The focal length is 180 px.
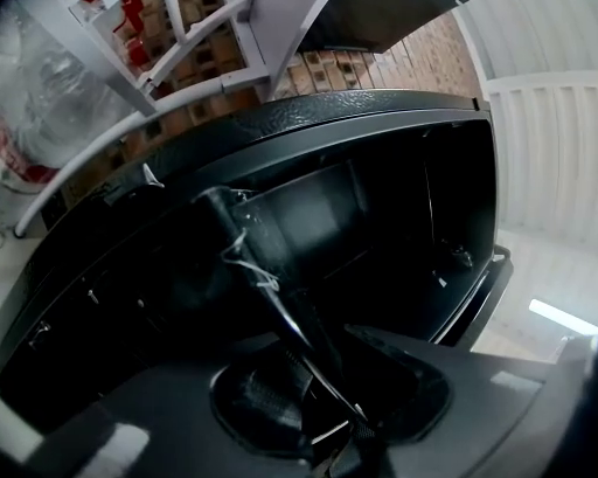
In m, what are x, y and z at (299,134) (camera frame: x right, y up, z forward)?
(-0.001, 0.059, 0.093)

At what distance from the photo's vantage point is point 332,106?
94 mm

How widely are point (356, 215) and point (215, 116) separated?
1.523ft

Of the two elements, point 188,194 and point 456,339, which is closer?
point 188,194

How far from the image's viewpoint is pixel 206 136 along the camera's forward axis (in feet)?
0.258

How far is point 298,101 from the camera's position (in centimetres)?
8.8

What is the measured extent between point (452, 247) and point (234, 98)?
64.8 centimetres

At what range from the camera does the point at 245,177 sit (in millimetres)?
101

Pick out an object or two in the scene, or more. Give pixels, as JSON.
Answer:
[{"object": "glass shelf", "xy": [313, 220]}]

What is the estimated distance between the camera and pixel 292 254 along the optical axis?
0.452 metres

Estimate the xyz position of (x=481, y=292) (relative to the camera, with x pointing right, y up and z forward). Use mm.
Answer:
(363, -109, 234)

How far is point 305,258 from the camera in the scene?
1.527 feet

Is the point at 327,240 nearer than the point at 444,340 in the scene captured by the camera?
No

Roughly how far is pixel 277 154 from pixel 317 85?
1.778 feet

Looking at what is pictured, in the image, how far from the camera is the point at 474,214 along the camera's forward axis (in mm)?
271

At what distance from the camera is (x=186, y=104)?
28.2 cm

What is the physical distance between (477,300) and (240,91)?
2.377ft

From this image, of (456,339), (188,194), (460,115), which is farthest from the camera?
(456,339)
